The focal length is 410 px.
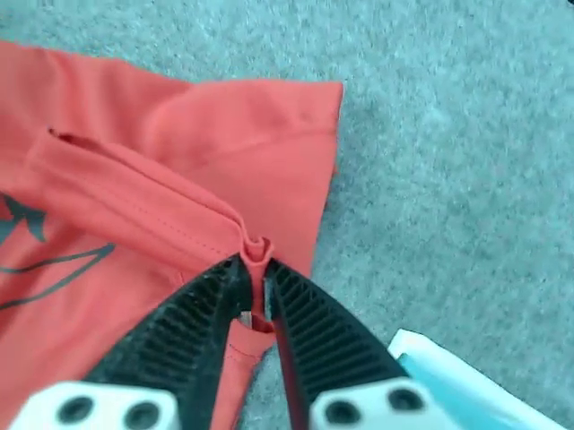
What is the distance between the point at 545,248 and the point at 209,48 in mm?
230

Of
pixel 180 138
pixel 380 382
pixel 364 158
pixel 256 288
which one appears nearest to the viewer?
pixel 380 382

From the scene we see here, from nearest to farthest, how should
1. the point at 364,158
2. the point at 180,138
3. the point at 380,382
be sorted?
the point at 380,382
the point at 180,138
the point at 364,158

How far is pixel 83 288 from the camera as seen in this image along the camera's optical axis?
20.4cm

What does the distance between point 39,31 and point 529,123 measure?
278mm

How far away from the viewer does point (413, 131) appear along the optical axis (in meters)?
0.237

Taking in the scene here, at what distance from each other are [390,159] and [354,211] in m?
0.037

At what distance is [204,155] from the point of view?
206 mm

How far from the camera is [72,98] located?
19.5 centimetres

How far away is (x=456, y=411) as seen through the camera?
0.221 meters

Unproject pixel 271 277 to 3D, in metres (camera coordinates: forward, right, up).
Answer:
(0.124, -0.003, -0.021)

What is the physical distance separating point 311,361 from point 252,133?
5.47 inches

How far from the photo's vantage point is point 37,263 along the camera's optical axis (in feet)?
0.662

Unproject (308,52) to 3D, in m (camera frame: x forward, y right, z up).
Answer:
(0.228, 0.015, 0.088)

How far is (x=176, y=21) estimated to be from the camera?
0.218 meters

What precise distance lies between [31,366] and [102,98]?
135 mm

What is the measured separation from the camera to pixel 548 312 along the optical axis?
0.251 meters

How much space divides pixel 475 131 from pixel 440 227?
0.198ft

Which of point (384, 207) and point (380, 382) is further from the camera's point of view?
point (384, 207)

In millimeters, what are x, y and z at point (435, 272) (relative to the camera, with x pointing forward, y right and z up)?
(240, 90, -37)

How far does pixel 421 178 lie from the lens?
238 millimetres

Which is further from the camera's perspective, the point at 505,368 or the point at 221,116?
the point at 505,368

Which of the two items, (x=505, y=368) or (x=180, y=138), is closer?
(x=180, y=138)
